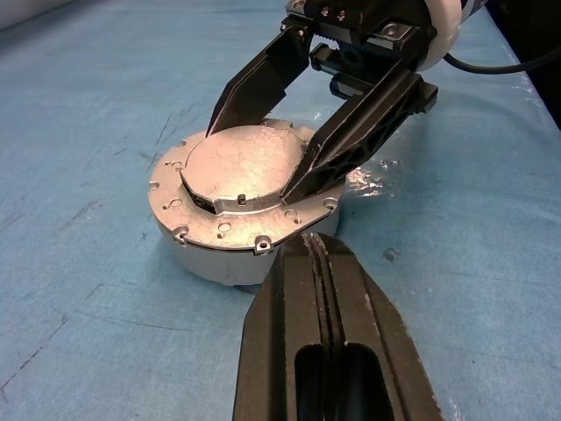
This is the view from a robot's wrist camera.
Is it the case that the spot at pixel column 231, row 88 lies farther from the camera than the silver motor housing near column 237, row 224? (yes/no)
Yes.
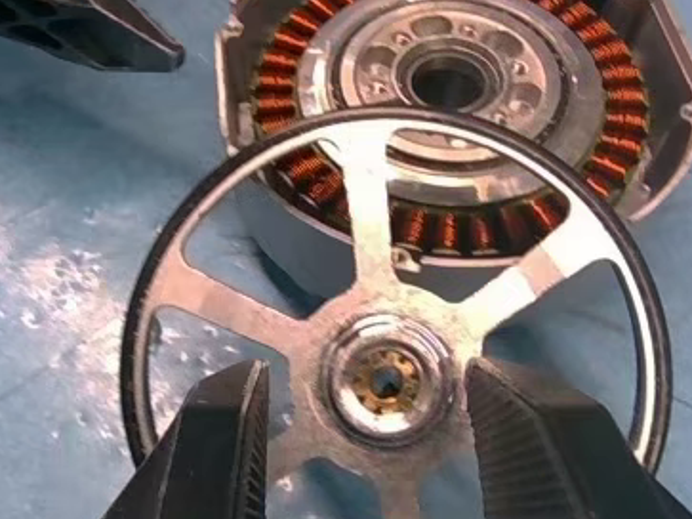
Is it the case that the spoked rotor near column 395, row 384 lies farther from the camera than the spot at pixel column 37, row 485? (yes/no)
No.
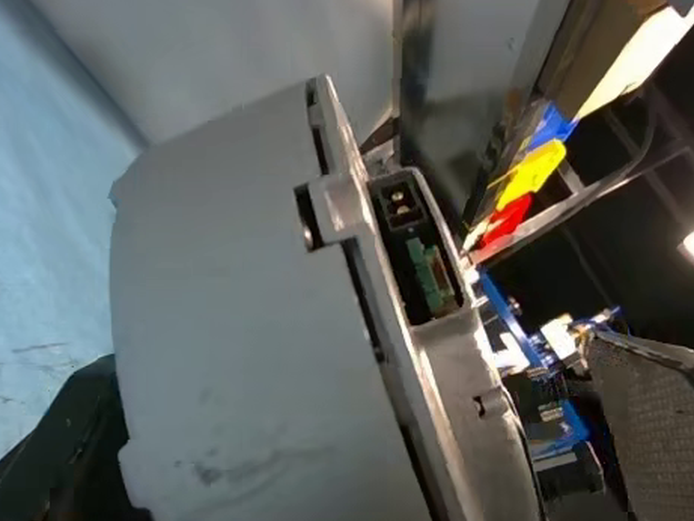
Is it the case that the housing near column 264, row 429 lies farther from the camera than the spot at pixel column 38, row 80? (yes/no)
No.
